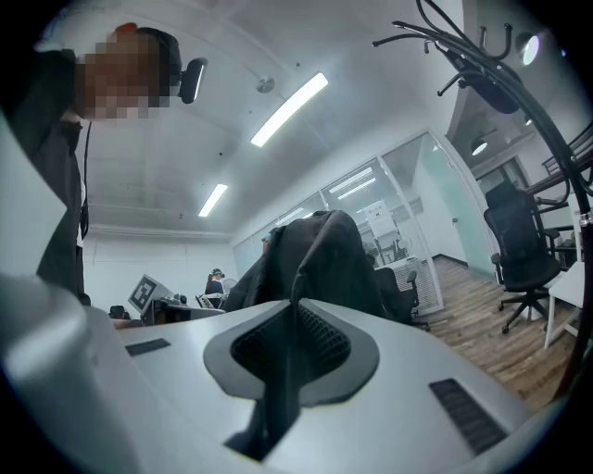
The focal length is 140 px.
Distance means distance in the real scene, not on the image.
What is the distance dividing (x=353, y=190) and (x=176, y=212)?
450.7cm

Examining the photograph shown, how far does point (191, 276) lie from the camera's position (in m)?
3.123

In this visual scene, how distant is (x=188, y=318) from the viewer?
0.488 feet

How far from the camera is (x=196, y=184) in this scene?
2972mm

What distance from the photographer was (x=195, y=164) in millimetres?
2468

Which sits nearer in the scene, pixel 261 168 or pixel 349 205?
pixel 349 205

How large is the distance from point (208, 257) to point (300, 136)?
3.920 m

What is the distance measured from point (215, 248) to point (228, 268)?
0.746m

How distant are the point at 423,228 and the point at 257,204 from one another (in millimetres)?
3563

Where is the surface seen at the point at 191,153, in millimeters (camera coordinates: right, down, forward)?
(-2137, -1584, 2194)

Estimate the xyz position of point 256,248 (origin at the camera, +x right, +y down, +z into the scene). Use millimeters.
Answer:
(-1055, 419, 3451)

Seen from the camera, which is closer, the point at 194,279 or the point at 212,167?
the point at 212,167

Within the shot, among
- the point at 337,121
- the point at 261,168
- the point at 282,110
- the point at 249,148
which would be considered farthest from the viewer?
the point at 261,168

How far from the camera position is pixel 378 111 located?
5.824ft

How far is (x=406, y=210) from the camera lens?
165.2 centimetres

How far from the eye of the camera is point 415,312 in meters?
1.144

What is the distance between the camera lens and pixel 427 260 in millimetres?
1454
